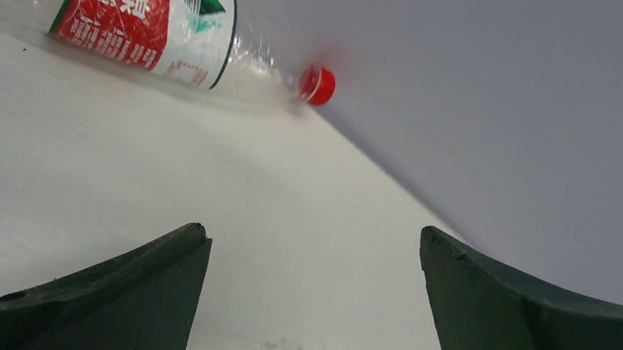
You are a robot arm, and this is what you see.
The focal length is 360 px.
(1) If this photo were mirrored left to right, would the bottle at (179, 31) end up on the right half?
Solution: Yes
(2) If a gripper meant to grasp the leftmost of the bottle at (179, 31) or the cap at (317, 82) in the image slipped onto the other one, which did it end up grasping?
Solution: The cap
